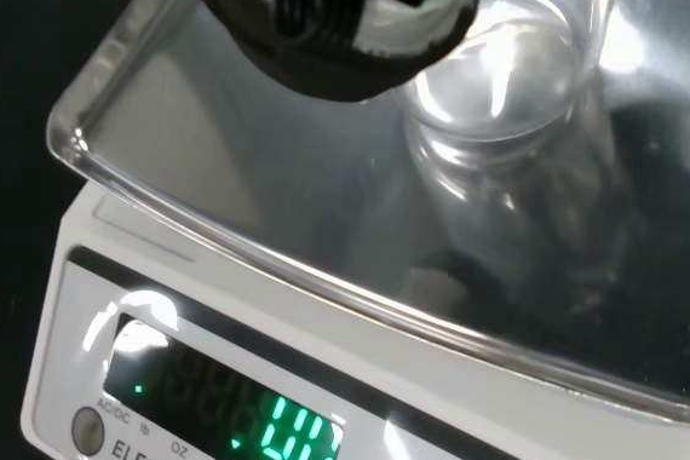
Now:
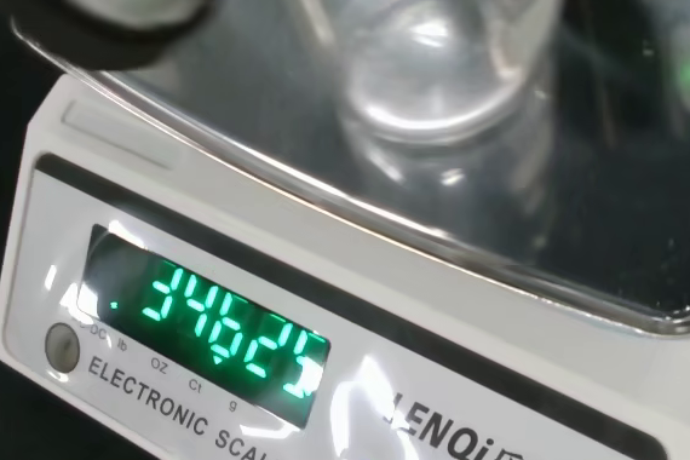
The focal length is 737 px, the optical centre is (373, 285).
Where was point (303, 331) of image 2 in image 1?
[317, 417]
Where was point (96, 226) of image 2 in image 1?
[123, 315]
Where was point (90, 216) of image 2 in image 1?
[117, 304]
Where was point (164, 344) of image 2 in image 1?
[184, 429]
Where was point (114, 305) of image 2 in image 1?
[138, 390]
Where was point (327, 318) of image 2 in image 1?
[341, 406]
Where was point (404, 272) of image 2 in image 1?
[415, 362]
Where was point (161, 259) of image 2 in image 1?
[184, 346]
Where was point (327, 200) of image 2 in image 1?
[340, 293]
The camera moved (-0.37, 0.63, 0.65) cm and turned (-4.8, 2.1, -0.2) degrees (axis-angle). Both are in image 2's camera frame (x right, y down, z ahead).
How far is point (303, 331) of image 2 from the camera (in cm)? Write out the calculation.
Match in image 1: (317, 417)
Lens distortion: small
With the camera's turn undone = (317, 417) rotated by (4.8, -2.1, 0.2) degrees = (290, 354)
Disparity in y = 354 − 331 = 23 px
Pixels from centre = 354 − 285 = 69 px
Depth = (focal length × move down − pixels from centre × move ahead) / disparity = (737 × 0.63 − 69 × 0.65) / 23 = (464.31 − 44.85) / 23 = 419.46 / 23 = 18.2 cm
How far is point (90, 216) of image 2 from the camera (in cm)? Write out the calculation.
Match in image 1: (117, 304)
Lens distortion: small
With the camera's turn undone = (117, 304) rotated by (4.8, -2.1, 0.2) degrees = (86, 241)
Disparity in y = 241 − 216 = 25 px
Pixels from centre = 241 − 285 = -44 px
Depth = (focal length × move down − pixels from centre × move ahead) / disparity = (737 × 0.63 − (-44) × 0.65) / 25 = (464.31 − (-28.6)) / 25 = 492.91 / 25 = 19.7 cm
